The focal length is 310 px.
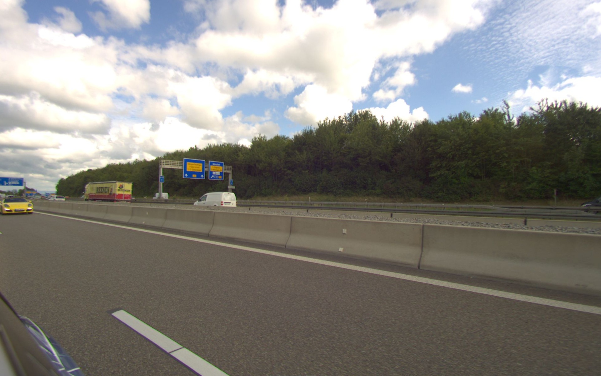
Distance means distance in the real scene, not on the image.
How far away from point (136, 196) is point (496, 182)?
54.4 meters

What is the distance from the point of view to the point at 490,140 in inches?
1692

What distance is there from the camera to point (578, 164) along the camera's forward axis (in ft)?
114

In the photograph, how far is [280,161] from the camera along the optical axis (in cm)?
7393

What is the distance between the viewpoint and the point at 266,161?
69.5 metres

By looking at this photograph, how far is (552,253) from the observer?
4.79 metres

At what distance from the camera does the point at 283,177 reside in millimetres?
69337

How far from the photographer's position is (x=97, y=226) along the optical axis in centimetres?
1497

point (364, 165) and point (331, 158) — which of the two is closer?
point (364, 165)

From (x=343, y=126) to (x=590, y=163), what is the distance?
41.5 m

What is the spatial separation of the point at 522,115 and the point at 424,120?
540 inches

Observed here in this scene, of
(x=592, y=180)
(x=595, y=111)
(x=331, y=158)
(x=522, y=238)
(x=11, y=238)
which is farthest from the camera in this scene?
(x=331, y=158)

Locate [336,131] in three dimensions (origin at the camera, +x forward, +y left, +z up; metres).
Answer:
(67.02, -8.60, 11.56)

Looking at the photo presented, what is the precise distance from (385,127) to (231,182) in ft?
122

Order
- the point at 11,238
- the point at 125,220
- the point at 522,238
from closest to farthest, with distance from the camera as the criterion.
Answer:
the point at 522,238
the point at 11,238
the point at 125,220

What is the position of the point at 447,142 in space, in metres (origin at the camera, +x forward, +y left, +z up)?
(42.94, -20.82, 5.90)

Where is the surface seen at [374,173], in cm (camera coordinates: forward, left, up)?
(5494, -1386, 231)

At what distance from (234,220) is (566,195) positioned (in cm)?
4358

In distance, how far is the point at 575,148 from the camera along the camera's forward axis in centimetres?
3563

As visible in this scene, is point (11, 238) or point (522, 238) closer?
point (522, 238)

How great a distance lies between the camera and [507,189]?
40984 millimetres

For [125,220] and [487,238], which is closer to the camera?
[487,238]

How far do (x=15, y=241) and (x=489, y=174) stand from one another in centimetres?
5051
